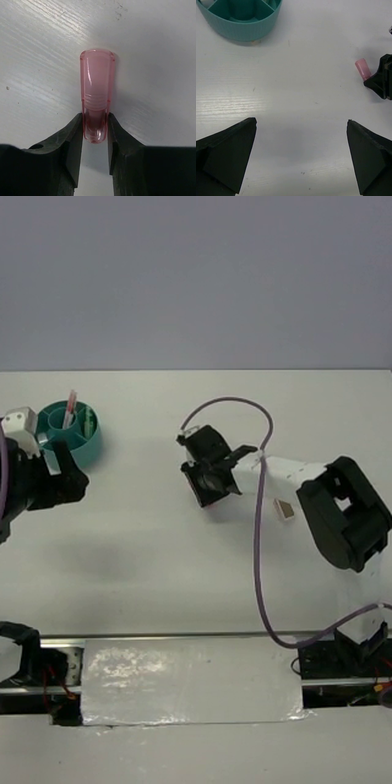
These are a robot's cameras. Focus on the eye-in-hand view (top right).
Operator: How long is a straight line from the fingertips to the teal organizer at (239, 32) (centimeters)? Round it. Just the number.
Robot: 23
